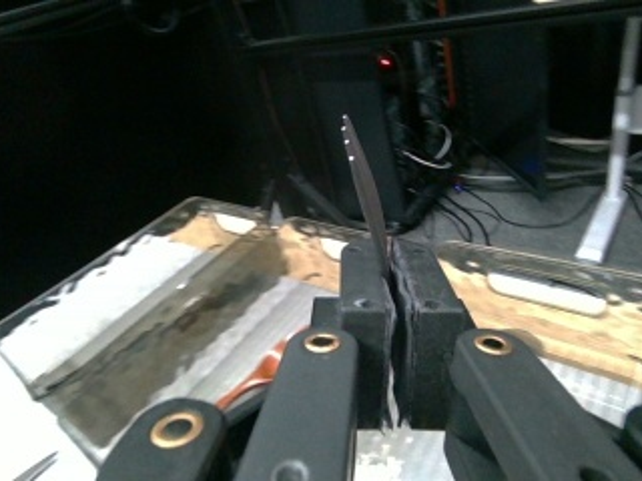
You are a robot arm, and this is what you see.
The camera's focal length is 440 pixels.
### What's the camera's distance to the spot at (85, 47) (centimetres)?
around 108.4 centimetres

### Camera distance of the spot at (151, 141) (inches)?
around 49.7 inches

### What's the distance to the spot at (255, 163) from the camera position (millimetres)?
around 1555 millimetres

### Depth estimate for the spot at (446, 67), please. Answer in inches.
around 66.8 inches

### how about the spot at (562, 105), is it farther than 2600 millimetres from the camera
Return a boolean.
false

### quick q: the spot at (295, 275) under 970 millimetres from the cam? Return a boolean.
true

